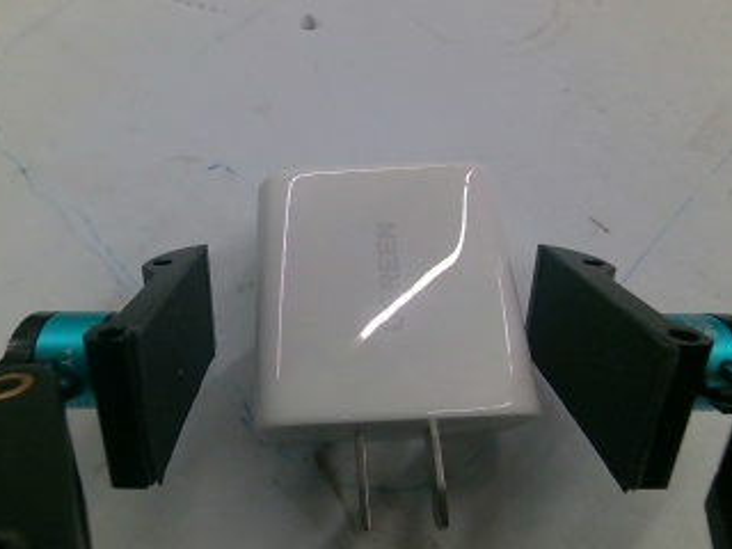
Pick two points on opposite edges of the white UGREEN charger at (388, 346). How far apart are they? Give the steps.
True span ~ 4.3 cm
Edges: (259, 346), (527, 346)
Span in the image = 527 - 259 = 268 px
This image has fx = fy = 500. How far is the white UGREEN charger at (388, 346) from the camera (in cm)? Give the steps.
Distance from the camera = focal length * true span / span in the image = 500 * 4.3 / 268 = 8.0 cm
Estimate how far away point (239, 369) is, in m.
0.106
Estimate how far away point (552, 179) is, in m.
0.125
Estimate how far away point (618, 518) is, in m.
0.093
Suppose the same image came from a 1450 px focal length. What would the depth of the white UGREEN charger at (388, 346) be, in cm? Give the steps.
Distance from the camera = focal length * true span / span in the image = 1450 * 4.3 / 268 = 23.3 cm
